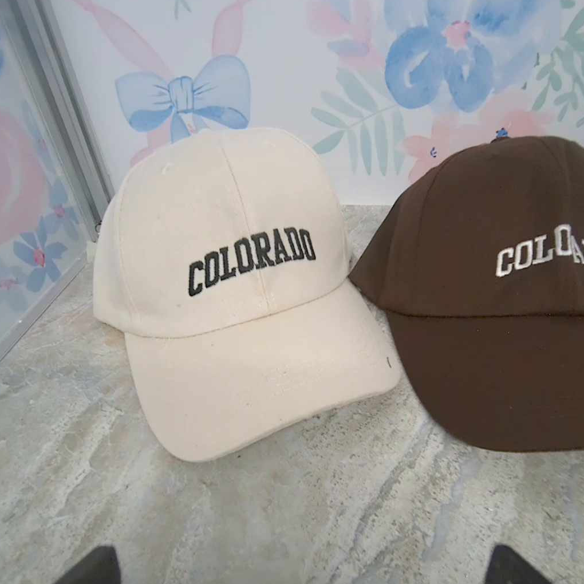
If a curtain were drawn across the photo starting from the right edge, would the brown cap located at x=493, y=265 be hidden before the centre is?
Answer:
yes
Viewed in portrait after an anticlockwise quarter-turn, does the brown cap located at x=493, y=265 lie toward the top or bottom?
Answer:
top
